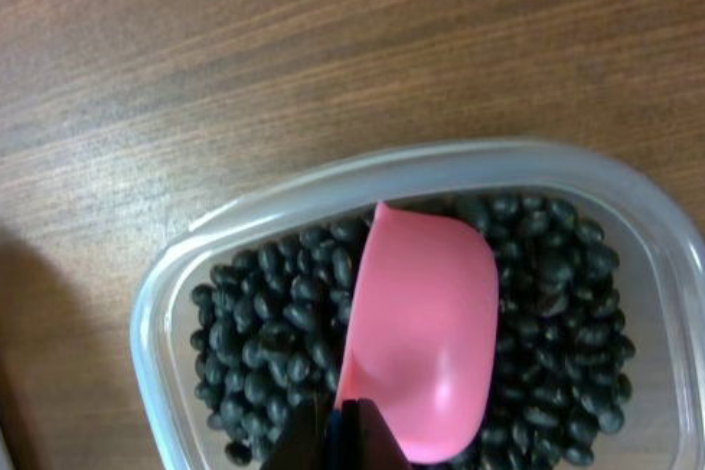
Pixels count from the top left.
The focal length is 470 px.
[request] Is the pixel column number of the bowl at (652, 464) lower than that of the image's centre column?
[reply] No.
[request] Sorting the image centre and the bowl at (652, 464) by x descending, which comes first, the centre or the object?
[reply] The object.
